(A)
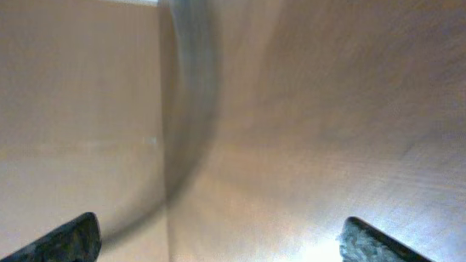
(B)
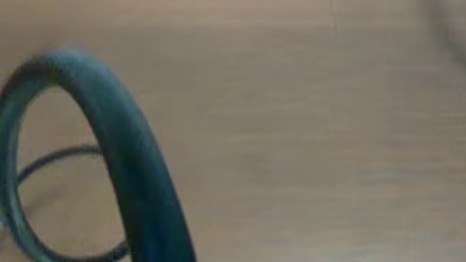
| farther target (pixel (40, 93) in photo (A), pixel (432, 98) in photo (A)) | pixel (40, 93) in photo (A) |
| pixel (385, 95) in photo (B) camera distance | 45.8 cm |
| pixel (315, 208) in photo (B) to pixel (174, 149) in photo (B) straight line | 11.8 cm |
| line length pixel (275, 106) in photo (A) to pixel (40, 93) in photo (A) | 64.5 cm |
